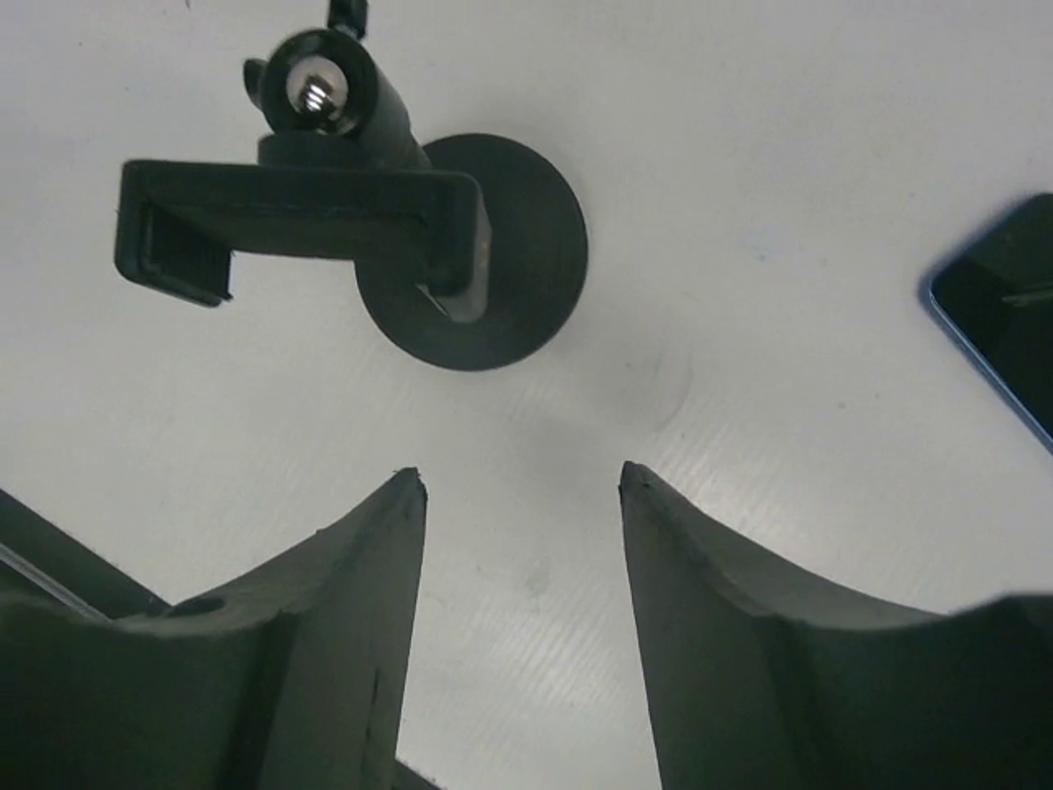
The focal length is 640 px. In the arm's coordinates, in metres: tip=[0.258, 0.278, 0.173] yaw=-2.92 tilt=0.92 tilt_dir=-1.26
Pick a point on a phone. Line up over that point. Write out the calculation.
Phone: pixel (992, 297)
Where the gripper would land: (563, 452)
Offset right in the picture ~ 0.191 m
Offset up in the picture ~ 0.070 m
Picture right, in the arm's axes = (cos(yaw), sin(yaw)) = (cos(-2.92), sin(-2.92)) = (-0.976, -0.220)
Picture up, in the arm's axes = (-sin(yaw), cos(yaw)) = (0.220, -0.976)
Move = offset right * picture right + offset up * picture up = 0.191 * (-0.976, -0.220) + 0.070 * (0.220, -0.976) = (-0.171, -0.110) m
Target = tip + move = (0.258, 0.278) + (-0.171, -0.110) = (0.087, 0.168) m
Distance to move = sqrt((-0.171)**2 + (-0.110)**2) = 0.203 m
Lined up already (within 0.02 m)? 0.203 >= 0.02, so no
